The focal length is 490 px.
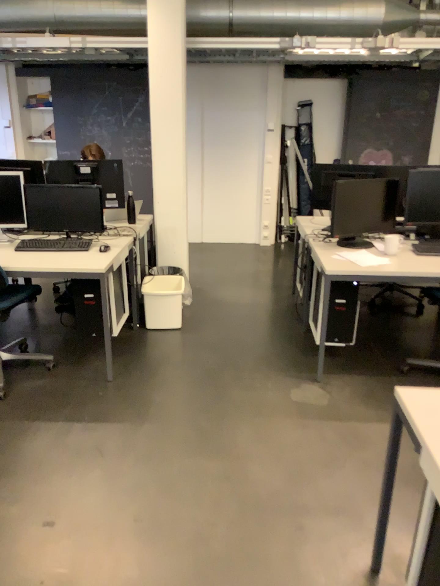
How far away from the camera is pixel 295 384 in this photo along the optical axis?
2.96 meters

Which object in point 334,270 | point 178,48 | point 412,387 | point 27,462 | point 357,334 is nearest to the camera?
point 412,387

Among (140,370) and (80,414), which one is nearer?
(80,414)

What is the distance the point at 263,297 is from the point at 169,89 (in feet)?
6.33

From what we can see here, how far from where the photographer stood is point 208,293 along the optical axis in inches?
178

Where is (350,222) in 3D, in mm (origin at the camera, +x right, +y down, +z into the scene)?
(868, -426, 3203)

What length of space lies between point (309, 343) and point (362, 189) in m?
1.12

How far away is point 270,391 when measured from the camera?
9.48 feet

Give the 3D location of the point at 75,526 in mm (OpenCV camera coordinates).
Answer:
(-562, 942, 1902)

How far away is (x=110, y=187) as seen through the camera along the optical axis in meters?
3.68

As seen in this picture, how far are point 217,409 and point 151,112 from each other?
2.51 metres

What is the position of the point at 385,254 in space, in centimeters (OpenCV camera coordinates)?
(104, -20, 305)

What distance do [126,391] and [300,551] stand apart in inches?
55.6

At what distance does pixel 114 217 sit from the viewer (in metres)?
4.13

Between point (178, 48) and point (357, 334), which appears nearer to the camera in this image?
point (357, 334)

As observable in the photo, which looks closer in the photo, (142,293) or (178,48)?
(142,293)

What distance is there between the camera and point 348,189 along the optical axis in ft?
10.4

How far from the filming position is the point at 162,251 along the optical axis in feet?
14.1

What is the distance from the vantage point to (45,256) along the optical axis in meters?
2.89

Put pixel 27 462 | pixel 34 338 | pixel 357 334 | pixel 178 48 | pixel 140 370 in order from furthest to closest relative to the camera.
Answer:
1. pixel 178 48
2. pixel 357 334
3. pixel 34 338
4. pixel 140 370
5. pixel 27 462

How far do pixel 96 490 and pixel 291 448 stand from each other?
0.93m

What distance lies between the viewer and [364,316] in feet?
12.6

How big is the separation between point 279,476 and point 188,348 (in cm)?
140
